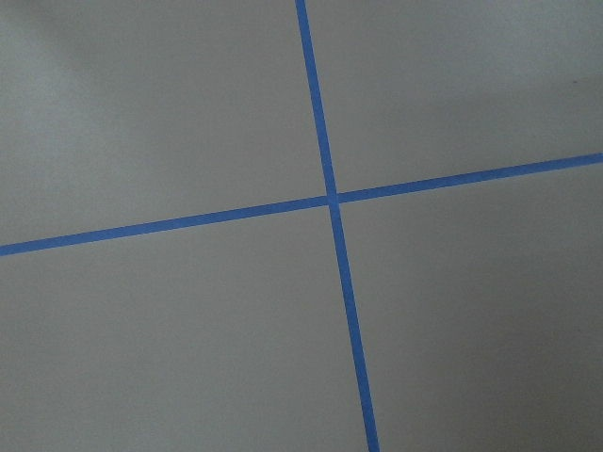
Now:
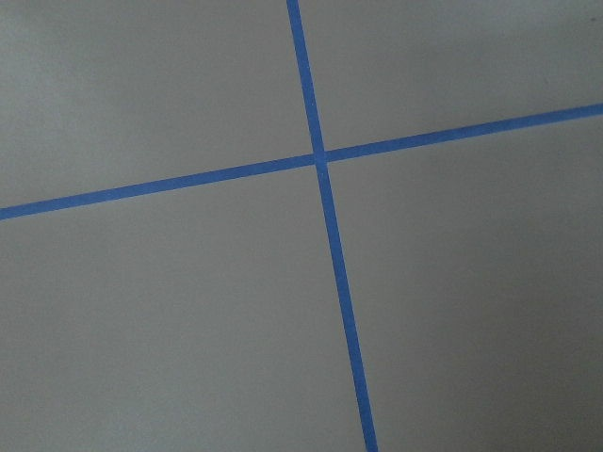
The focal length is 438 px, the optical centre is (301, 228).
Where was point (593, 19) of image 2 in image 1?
[575, 82]
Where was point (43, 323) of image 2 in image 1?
[79, 343]
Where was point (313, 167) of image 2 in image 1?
[326, 207]
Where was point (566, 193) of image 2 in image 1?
[554, 235]
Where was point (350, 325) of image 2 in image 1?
[358, 351]
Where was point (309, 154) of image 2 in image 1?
[323, 196]
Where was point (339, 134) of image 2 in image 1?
[350, 178]
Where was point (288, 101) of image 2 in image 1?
[305, 149]
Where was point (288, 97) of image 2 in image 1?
[305, 145]
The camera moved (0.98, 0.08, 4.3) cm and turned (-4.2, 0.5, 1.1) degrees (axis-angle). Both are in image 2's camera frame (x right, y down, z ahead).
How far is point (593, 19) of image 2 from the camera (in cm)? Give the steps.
In image 1: (575, 82)
Lens distortion: small
Corrected for the turn = (575, 82) rotated by (4.2, -0.5, -1.1) degrees = (574, 41)
Disparity in y = 41 - 19 = 22 px
Pixels from centre = 41 - 228 = -187 px
Depth = (focal length * move down - pixels from centre * move ahead) / disparity = (438 * 0.08 - (-187) * 4.3) / 22 = (35.04 - (-804.1)) / 22 = 839.14 / 22 = 38.1 cm
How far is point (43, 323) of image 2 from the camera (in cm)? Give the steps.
In image 1: (79, 343)
Lens distortion: small
Corrected for the turn = (79, 343) rotated by (4.2, -0.5, -1.1) degrees = (80, 314)
Disparity in x = 80 - 43 = 37 px
Pixels from centre = 80 - 301 = -221 px
Depth = (focal length * move right - pixels from centre * move ahead) / disparity = (438 * 0.98 - (-221) * 4.3) / 37 = (429.24 - (-950.3)) / 37 = 1379.54 / 37 = 37.3 cm
